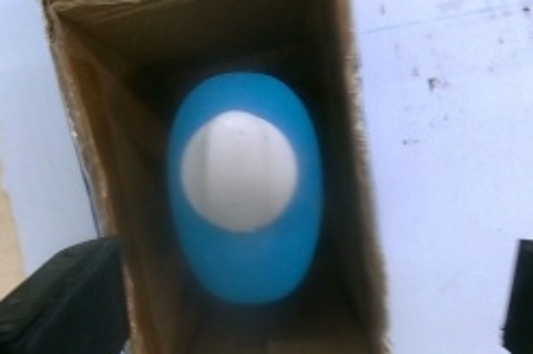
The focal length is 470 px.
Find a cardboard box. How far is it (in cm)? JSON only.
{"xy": [158, 29], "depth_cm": 19.6}
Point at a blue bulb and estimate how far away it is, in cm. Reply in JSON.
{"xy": [242, 171], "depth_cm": 12.6}
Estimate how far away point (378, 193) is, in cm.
32.7
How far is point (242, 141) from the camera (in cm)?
12.4
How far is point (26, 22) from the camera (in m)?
0.317
